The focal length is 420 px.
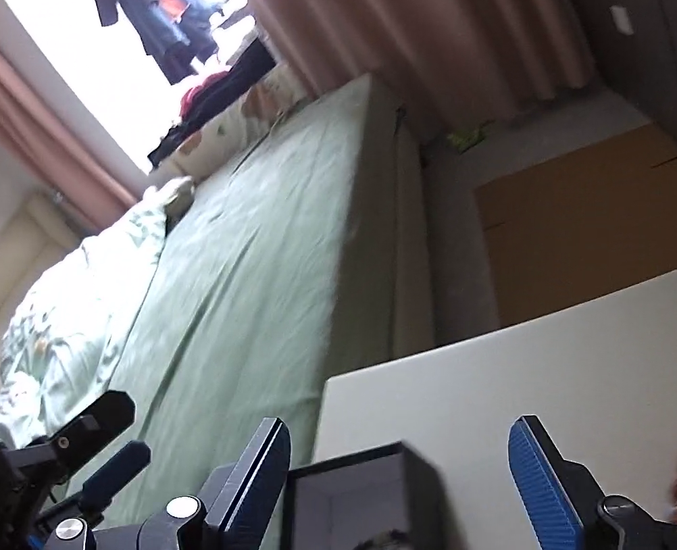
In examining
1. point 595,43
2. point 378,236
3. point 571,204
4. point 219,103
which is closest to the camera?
point 378,236

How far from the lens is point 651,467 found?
0.180 metres

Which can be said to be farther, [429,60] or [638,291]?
[429,60]

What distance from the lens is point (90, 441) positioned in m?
0.140

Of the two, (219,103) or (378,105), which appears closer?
(378,105)

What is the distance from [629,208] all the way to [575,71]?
0.740 m

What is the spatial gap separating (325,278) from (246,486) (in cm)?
50.2

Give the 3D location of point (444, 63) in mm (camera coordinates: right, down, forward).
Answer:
(356, -781, 1345)

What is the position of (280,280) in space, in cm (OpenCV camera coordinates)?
(-9.1, 0.7, 65.2)

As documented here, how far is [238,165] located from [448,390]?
1.436 metres

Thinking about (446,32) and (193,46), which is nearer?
(446,32)

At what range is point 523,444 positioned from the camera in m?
0.096

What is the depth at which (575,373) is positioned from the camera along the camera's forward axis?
262mm

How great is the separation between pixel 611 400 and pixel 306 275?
0.455m

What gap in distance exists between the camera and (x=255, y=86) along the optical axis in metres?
1.622

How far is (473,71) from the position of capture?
1.324 meters

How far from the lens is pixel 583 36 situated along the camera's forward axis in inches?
47.23

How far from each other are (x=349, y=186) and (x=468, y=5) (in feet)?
3.107

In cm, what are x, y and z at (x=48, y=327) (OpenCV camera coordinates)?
(-84.0, 12.0, 97.6)

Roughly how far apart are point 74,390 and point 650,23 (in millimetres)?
1685

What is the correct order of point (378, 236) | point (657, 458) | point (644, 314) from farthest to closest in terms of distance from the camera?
point (378, 236) > point (644, 314) > point (657, 458)

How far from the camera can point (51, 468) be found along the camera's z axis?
12.3 cm

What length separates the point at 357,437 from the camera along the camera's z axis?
34.6 cm
